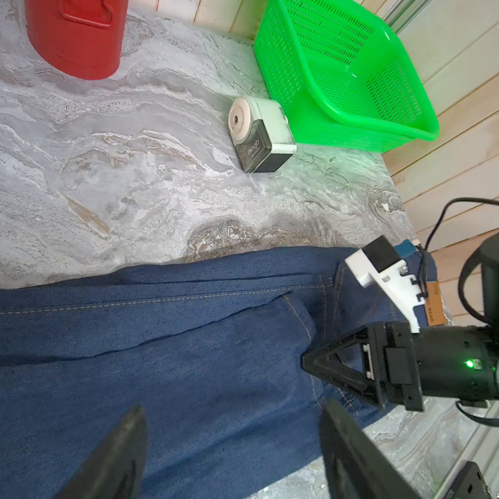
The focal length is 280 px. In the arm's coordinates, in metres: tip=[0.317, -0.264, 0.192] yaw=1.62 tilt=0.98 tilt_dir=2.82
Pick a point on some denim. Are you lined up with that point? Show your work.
Denim: pixel (102, 353)
Where the gripper would land, going straight down: (134, 398)
Error right in the picture: about -0.031 m
Error up in the picture: about 0.032 m
Picture right, in the arm's axes = (cos(yaw), sin(yaw)) = (cos(1.62), sin(1.62)) = (-0.049, 0.999)
Picture up, in the arm's axes = (-sin(yaw), cos(yaw)) = (-0.999, -0.049)
Move = error right * picture right + error up * picture up = -0.031 * (-0.049, 0.999) + 0.032 * (-0.999, -0.049) = (-0.030, -0.033) m
Goal = tip + move = (0.317, -0.264) + (-0.030, -0.033) = (0.287, -0.297) m
Length of the move = sqrt((-0.030)^2 + (-0.033)^2) = 0.045 m
Lined up (within 0.02 m)? 0.045 >= 0.02, so no
